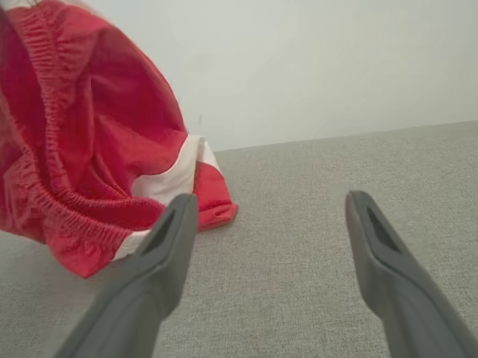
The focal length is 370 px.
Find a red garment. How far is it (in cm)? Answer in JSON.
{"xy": [81, 155], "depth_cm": 23.6}
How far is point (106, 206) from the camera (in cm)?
24.4
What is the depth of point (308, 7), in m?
0.573
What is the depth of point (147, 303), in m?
0.080
